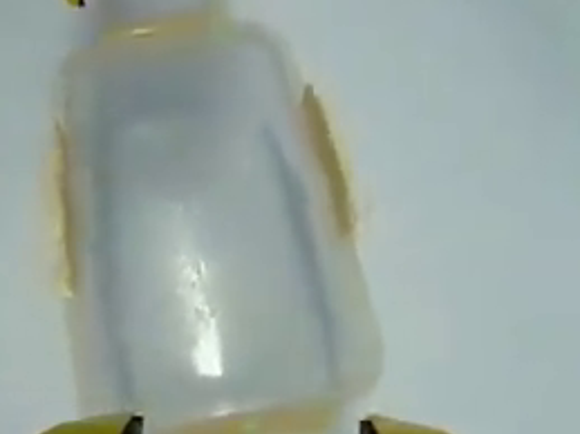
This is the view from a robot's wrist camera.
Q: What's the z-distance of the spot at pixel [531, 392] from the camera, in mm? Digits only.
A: 234
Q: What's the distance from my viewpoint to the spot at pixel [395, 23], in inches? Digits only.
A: 12.7
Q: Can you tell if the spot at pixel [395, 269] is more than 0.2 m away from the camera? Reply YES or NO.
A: YES.
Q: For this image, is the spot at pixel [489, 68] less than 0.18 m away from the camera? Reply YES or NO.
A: NO.
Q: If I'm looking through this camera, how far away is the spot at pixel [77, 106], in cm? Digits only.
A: 26.2
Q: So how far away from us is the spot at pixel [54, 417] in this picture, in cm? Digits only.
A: 19.7
